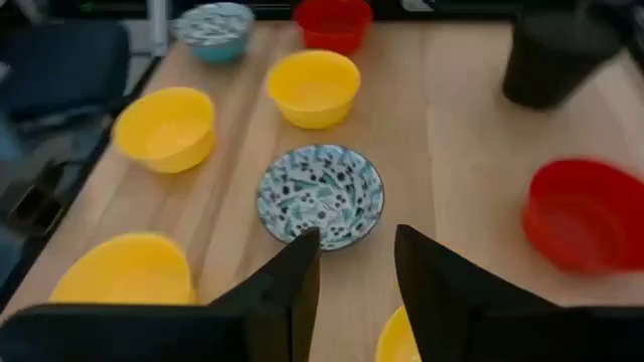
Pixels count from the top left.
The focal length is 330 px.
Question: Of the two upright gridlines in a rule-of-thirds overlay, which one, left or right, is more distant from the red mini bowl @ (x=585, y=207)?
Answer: Left.

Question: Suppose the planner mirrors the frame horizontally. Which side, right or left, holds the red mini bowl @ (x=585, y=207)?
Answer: Left.

